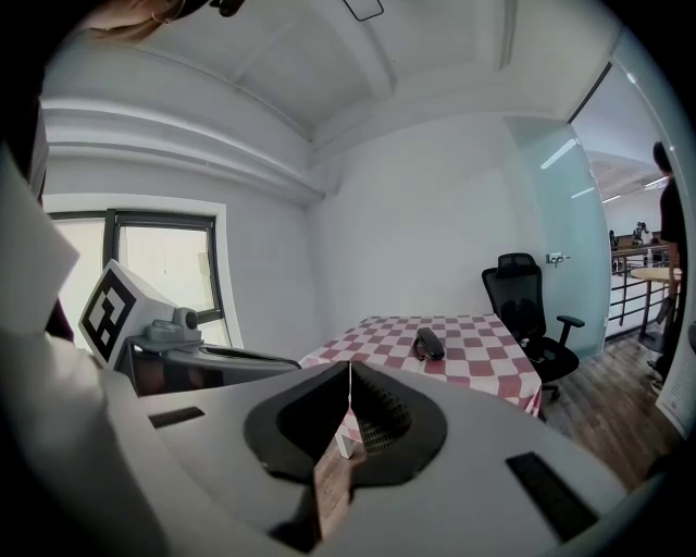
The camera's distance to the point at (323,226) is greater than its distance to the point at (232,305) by 72.3 centimeters.
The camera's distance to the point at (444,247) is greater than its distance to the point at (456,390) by 126.6 centimeters.
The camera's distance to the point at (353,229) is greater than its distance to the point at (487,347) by 123.9 centimeters.
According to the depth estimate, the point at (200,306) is 114.9 centimeters from the camera.
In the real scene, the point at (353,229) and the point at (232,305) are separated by 135.8 centimeters, point to point.
